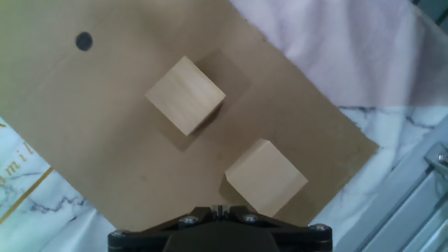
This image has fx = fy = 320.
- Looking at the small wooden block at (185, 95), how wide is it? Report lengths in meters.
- About 0.060 meters
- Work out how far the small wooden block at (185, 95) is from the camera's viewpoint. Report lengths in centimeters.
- About 32.5 centimeters
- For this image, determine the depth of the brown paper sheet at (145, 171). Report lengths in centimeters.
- About 38.1 centimeters
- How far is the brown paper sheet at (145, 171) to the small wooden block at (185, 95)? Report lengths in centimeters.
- About 11.7 centimeters
